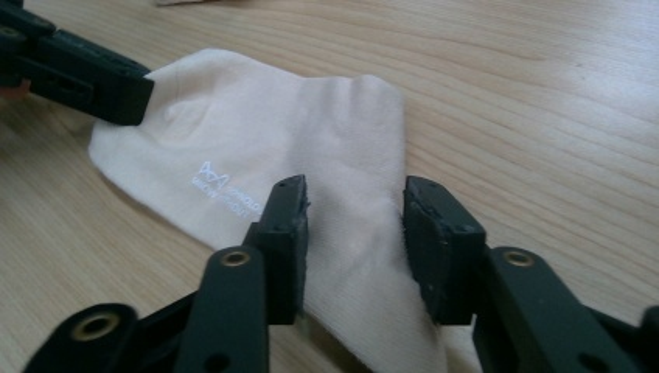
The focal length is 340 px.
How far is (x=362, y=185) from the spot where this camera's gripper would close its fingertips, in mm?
14

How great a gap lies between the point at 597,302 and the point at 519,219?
0.03m

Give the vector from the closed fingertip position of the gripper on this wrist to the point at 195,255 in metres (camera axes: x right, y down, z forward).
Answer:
(-0.055, 0.018, 0.005)

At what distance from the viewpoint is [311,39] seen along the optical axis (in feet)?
0.57

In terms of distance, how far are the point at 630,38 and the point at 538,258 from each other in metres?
0.14

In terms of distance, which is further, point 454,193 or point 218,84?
point 218,84

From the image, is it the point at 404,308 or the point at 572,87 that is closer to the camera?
the point at 404,308

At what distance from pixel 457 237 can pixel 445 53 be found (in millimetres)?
116

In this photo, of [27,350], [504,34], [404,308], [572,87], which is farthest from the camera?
[504,34]

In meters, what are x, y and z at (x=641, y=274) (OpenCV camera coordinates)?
(0.089, 0.025, 0.095)

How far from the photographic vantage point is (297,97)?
0.474 feet

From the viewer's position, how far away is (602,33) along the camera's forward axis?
14.8cm

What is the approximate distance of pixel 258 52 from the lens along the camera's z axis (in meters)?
0.17

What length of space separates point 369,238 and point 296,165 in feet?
0.12

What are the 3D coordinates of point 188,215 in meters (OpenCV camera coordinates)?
(-0.052, 0.011, 0.126)

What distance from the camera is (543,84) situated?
0.450 feet

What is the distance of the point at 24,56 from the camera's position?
0.13 m

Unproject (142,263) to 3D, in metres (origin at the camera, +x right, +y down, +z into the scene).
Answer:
(-0.066, 0.028, 0.120)

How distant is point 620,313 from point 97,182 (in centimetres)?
18.9

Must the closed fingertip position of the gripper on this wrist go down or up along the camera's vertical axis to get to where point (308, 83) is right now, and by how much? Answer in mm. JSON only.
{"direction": "up", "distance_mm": 53}

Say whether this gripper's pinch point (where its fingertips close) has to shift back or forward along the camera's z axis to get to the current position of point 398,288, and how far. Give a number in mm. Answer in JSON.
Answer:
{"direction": "back", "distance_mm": 28}

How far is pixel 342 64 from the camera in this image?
160 mm

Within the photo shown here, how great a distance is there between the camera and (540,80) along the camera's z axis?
0.14m

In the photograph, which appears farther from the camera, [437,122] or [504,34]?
[504,34]

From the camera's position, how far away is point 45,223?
13.5 centimetres

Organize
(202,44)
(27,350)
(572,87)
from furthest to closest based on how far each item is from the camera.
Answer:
1. (202,44)
2. (572,87)
3. (27,350)

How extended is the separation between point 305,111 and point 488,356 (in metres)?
0.10
